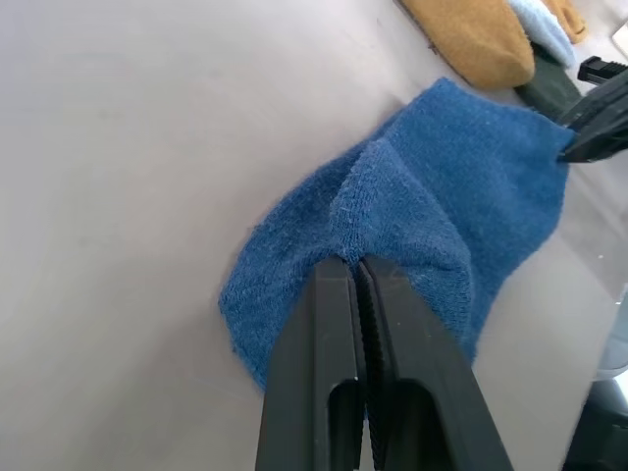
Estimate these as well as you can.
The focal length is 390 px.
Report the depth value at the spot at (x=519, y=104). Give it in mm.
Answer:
approx. 251 mm
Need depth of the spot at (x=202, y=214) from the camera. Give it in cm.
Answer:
approx. 11.8 cm
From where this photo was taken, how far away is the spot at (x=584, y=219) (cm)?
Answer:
approx. 22.5 cm
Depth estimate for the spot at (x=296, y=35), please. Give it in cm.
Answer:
approx. 17.6 cm
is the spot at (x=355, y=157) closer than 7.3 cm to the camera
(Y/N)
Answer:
N
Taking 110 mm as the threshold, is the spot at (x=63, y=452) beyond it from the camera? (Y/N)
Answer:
N
